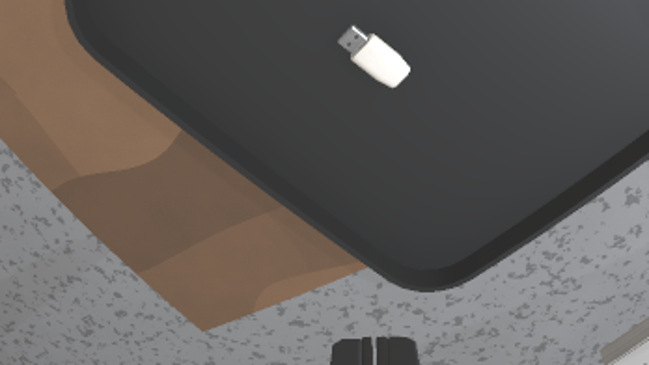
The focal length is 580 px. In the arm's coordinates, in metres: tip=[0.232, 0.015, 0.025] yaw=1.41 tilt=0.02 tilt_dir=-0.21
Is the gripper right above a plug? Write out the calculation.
Plug: at (375, 56)
Spot straight below the gripper: (365, 71)
Gap right in the image: about 0.004 m
Gap up in the image: about 0.009 m
Image right, in the arm's axes = (cos(yaw), sin(yaw)) = (cos(1.41), sin(1.41)) = (0.160, 0.987)
Image up, in the arm's axes = (-sin(yaw), cos(yaw)) = (-0.987, 0.160)
Move = gap right * image right + gap up * image up = 0.004 * (0.160, 0.987) + 0.009 * (-0.987, 0.160) = (-0.008, 0.005) m
Goal = tip + move = (0.232, 0.015) + (-0.008, 0.005) = (0.224, 0.020) m
Length of the move = sqrt((-0.008)^2 + 0.005^2) = 0.009 m
Lined up (within 0.02 m)? 0.009 < 0.02, so yes
